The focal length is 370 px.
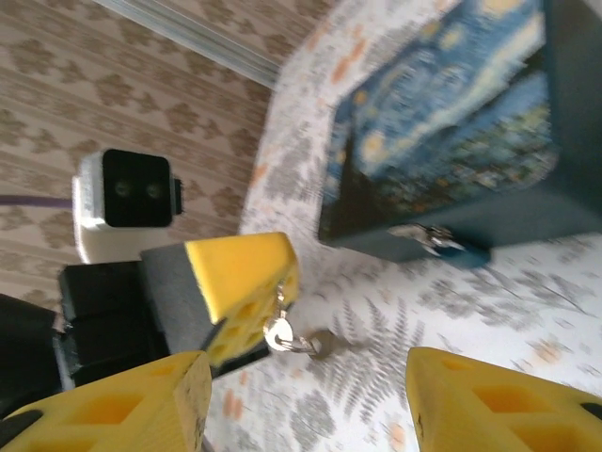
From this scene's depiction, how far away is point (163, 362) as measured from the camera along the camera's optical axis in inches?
3.30

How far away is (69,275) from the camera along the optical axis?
155 millimetres

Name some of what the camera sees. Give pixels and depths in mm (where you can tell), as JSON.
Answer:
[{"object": "box", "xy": [442, 141], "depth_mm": 190}, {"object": "padlock", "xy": [430, 237], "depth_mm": 217}, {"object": "key", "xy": [318, 345]}]

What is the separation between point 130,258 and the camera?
201 mm

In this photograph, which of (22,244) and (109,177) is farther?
(22,244)

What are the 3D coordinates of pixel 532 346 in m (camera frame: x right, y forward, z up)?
(0.122, 0.193, -0.064)

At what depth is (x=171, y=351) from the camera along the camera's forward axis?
0.151 m

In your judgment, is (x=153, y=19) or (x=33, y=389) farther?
(x=153, y=19)

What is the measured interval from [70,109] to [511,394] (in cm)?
80.1

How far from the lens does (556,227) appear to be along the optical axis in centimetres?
18.1

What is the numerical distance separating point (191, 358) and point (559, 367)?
0.185m

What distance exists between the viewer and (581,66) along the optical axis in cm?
16.2

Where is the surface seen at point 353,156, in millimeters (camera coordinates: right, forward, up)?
(36, 265, 50)

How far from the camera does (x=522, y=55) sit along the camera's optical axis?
0.527 feet

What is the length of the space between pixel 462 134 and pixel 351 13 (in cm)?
44.7

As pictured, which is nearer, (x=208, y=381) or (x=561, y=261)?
(x=208, y=381)

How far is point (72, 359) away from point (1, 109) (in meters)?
0.684

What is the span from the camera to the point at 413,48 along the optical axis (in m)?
0.235
